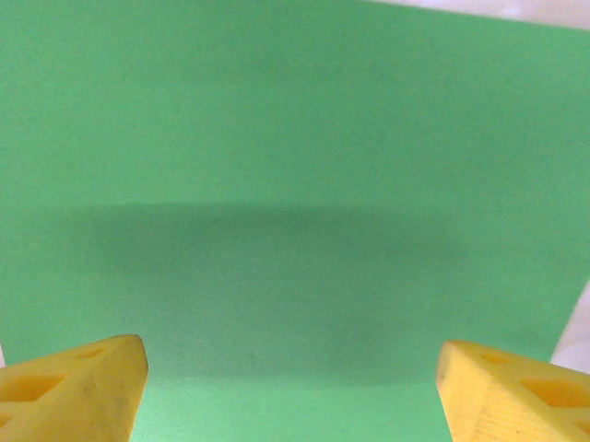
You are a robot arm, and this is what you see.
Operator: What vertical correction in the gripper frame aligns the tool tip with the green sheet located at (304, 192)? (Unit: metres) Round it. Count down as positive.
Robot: -0.03
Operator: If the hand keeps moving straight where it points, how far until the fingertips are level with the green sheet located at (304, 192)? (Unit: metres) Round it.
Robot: 0.03
